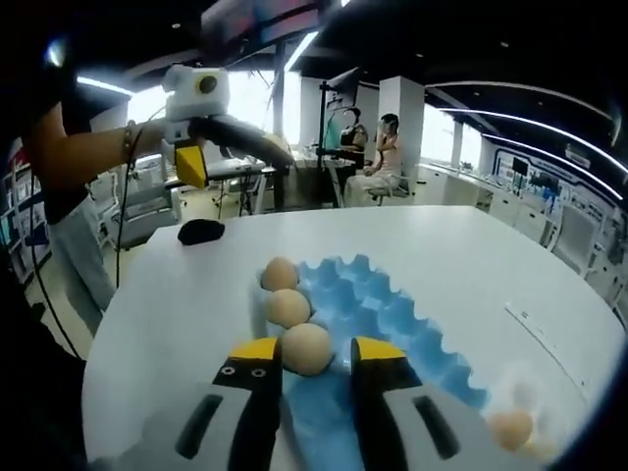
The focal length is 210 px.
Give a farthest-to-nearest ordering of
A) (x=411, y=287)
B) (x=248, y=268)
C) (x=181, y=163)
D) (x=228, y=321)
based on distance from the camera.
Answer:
(x=248, y=268)
(x=411, y=287)
(x=228, y=321)
(x=181, y=163)

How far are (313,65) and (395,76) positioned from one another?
1712 mm

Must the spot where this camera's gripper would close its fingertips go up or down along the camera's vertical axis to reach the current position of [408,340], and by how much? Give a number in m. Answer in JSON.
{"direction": "down", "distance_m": 0.026}

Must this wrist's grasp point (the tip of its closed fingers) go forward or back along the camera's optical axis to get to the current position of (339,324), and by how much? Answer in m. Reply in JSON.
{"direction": "forward", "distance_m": 0.042}

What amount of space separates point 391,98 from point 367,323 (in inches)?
180.38

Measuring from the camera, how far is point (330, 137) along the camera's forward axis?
153.1 cm

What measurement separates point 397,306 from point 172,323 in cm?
24.8

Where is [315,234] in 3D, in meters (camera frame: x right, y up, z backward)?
(-0.002, 0.014, -0.401)

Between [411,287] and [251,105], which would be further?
[251,105]

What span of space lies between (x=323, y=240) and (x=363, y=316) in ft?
0.71

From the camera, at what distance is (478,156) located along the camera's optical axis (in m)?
4.80

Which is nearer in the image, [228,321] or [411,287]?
[228,321]

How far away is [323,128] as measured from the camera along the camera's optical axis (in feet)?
4.91

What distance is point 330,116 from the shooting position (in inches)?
58.27

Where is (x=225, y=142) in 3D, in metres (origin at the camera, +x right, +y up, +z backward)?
(-0.103, 0.111, -0.198)

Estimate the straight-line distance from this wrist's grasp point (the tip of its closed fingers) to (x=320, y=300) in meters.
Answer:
0.07

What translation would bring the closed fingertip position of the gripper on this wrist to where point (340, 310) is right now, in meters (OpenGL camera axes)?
(0.011, -0.012, -0.062)

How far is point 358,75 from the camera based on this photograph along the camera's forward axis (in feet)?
3.73

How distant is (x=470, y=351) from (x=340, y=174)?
209.7cm

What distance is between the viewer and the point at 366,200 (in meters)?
1.93

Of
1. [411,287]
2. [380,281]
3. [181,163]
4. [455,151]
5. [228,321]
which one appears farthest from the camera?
[455,151]

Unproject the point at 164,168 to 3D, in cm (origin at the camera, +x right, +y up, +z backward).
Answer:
(-120.4, 57.6, -122.9)

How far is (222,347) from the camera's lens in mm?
166

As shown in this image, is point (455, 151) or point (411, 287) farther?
point (455, 151)

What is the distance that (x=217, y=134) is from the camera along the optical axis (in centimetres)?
19.4

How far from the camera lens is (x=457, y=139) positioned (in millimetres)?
4628

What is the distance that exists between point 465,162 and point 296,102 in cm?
457.3
